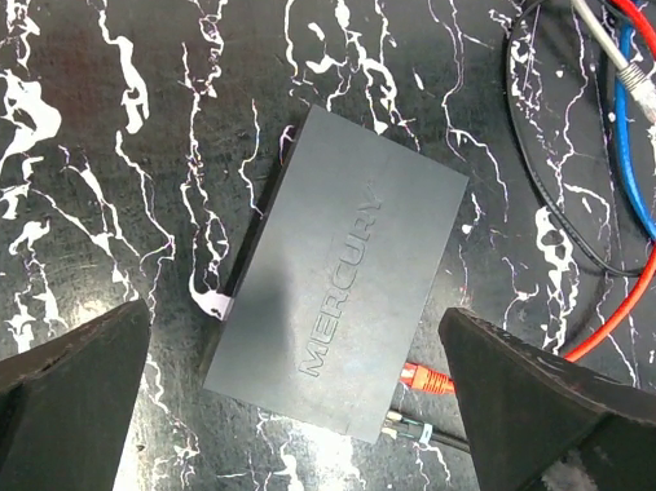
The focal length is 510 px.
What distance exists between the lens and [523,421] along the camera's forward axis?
101 mm

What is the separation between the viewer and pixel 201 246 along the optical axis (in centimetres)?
27.4

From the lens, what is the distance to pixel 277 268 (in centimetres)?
25.9

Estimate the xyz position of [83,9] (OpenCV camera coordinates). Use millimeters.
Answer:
(-131, -126, 264)

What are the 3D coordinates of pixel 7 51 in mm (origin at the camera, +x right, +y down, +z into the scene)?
(-166, -101, 253)

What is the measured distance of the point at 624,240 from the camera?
349 millimetres

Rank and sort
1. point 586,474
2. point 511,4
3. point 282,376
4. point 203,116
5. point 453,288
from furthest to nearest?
point 511,4 > point 453,288 > point 203,116 > point 282,376 > point 586,474

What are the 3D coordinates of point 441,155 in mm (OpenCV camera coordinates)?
(70, -55, 315)

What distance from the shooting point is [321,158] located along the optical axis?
0.880ft

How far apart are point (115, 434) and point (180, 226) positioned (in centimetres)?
16.6

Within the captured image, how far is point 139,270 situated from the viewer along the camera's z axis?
0.869 ft

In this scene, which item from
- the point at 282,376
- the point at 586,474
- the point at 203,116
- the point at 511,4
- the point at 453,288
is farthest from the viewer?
the point at 511,4

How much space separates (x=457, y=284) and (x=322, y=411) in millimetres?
115

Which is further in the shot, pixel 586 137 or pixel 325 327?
pixel 586 137

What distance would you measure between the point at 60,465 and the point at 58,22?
251mm

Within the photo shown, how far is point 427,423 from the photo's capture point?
30.5 centimetres

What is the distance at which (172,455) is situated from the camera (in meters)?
0.27

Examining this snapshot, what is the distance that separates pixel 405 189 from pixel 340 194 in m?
0.04

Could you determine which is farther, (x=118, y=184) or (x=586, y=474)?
(x=118, y=184)

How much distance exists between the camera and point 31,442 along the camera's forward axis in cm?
8.0

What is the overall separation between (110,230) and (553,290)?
273 mm

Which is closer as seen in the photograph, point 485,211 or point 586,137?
point 485,211

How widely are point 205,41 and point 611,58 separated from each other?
0.26 m
